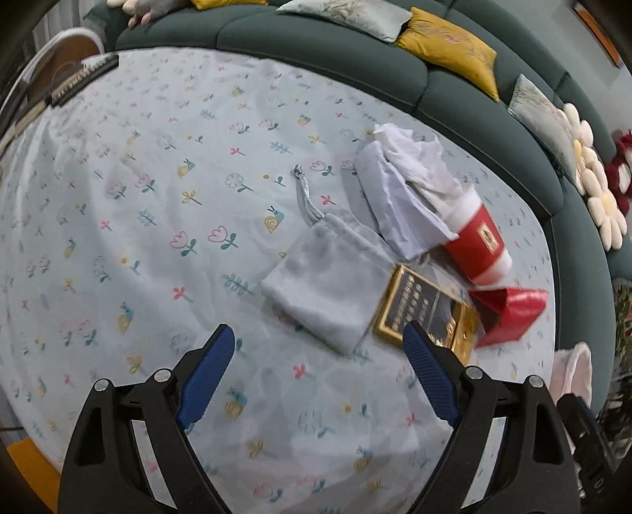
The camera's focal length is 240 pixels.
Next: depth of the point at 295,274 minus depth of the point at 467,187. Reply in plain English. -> My estimate is -9.3 cm.
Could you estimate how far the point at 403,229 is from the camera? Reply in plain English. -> The point at 403,229 sits about 18.2 cm away.
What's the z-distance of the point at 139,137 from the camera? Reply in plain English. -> Its depth is about 18.5 cm.
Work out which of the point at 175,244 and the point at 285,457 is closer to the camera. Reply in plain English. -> The point at 285,457 is in front.
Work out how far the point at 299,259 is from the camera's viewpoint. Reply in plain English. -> Maybe 17.3 cm.
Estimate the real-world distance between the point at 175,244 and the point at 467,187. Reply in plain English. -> About 32.4 cm apart.
